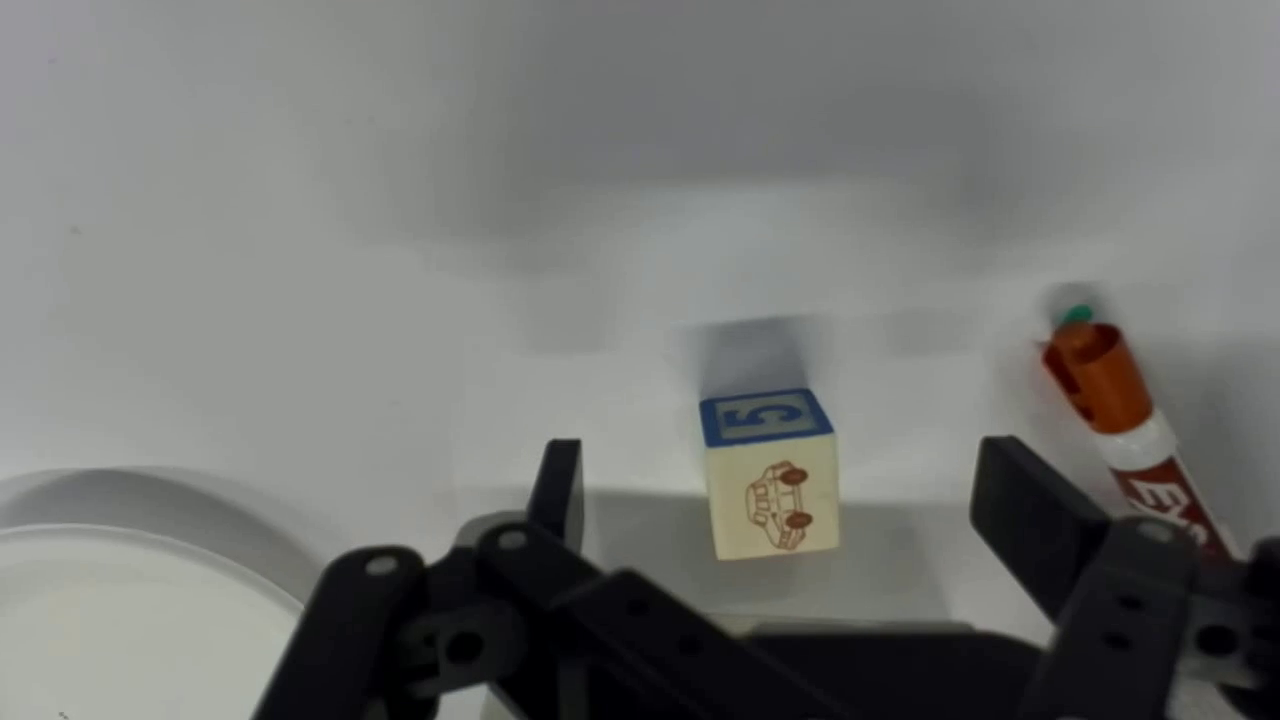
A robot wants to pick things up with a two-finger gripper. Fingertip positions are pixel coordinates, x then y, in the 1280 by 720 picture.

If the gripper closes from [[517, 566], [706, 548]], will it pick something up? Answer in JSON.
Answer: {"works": false, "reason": "finger_hits_object"}

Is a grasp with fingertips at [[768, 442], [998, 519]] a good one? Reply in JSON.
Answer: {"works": false, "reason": "finger_hits_object"}

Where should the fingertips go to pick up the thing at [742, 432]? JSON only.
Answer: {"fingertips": [[658, 462], [859, 449]]}

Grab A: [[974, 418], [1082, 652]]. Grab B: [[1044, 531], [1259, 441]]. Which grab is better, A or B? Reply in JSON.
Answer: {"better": "B", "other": "misses"}

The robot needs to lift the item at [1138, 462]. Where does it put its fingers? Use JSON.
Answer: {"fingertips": [[1051, 473], [1189, 393]]}

